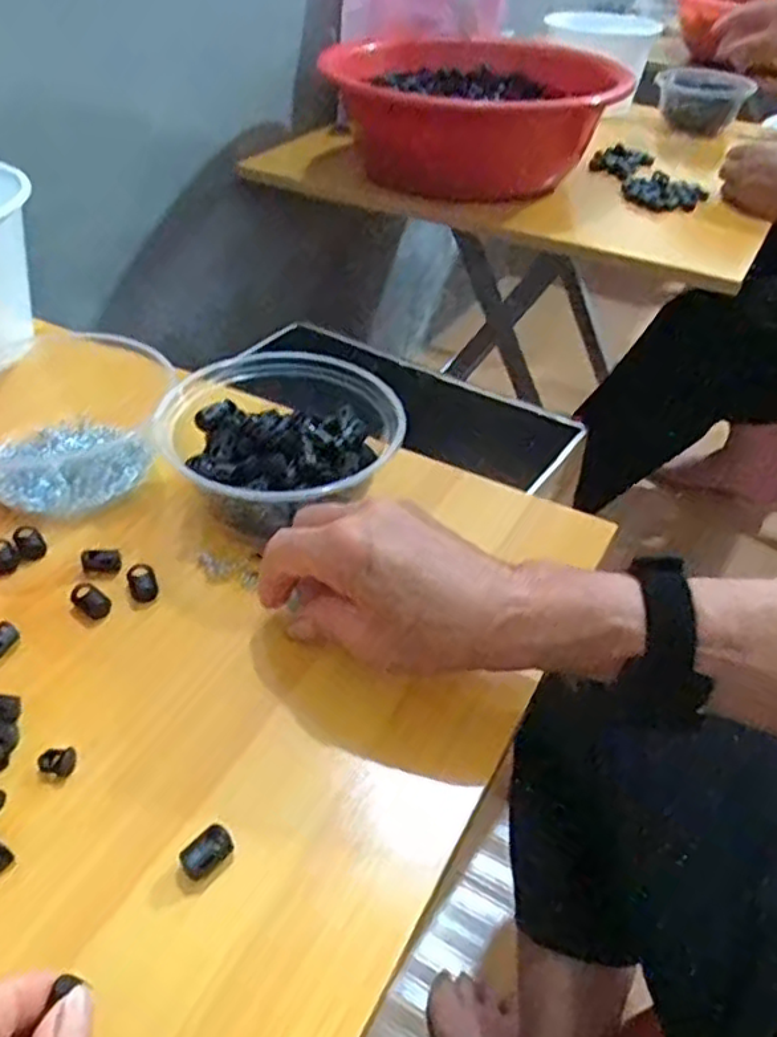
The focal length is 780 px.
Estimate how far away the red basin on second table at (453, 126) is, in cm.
94.8
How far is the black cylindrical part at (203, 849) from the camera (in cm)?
31.0
